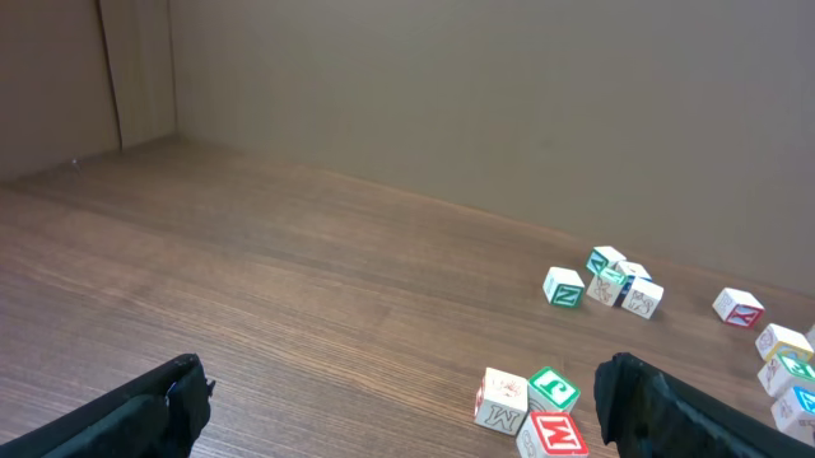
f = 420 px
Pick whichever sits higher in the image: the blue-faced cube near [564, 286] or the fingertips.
the blue-faced cube near [564, 286]

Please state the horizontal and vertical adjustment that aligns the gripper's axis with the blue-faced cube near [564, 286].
16.2 cm right / 17.1 cm down

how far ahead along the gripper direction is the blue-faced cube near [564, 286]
29.0 cm

